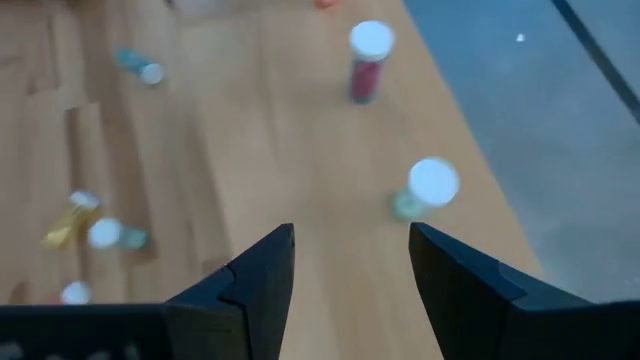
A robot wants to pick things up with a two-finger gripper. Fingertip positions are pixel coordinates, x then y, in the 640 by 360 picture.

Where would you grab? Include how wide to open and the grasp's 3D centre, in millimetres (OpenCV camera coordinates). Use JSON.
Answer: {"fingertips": [[83, 219], [88, 188]], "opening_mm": 38, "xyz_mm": [-282, 28, 375]}

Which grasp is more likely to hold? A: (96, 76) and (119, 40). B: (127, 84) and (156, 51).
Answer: B

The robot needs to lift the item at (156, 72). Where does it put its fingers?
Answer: [[127, 88], [161, 51]]

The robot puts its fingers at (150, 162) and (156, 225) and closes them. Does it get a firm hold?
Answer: No

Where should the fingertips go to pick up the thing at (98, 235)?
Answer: [[114, 260], [131, 215]]

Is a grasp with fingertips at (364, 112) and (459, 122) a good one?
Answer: No

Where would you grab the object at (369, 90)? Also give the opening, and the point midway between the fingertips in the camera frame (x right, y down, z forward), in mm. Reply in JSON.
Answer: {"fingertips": [[333, 62], [399, 72]], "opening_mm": 48, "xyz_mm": [28, -80, 232]}

